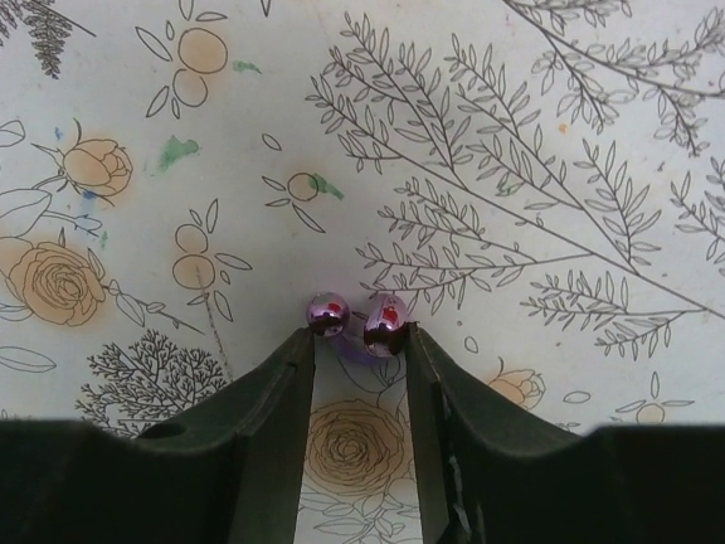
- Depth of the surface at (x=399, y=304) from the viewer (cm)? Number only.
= 14.8
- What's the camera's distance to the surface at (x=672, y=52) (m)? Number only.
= 0.125
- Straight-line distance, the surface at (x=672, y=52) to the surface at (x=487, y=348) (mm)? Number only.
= 94
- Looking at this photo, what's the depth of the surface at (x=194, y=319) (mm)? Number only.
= 152
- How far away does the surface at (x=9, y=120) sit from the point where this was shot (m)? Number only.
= 0.135
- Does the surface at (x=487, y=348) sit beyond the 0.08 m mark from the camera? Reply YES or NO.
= YES
